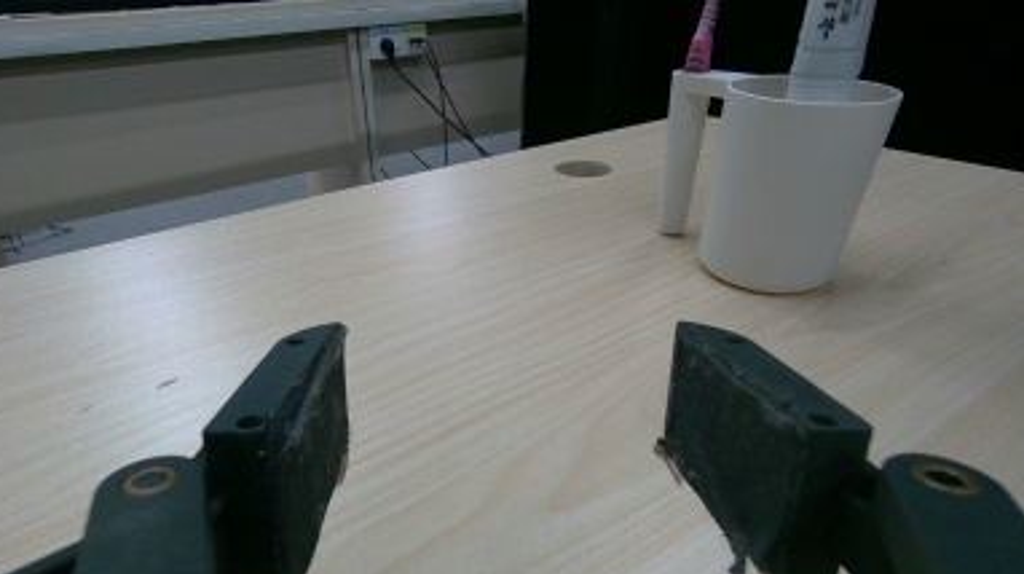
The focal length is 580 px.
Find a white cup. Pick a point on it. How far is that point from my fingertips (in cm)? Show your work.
Where the fingertips would meet: at (513, 360), depth ≈ 11.4 cm
White cup: at (800, 148), depth ≈ 26.1 cm
Ahead = object depth - fingertip depth = 26.1 - 11.4 = 14.7 cm
Right of the fingertips ≈ 14.2 cm
Down from the fingertips ≈ -8.6 cm
Distance = √(ahead² + right² + down²) = √(14.7² + 14.2² + (-8.6)²) = 22.2 cm
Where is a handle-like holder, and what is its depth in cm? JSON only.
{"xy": [698, 87], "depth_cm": 31.6}
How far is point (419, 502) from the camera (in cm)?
19.3
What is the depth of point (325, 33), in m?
1.432
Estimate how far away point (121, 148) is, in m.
1.304
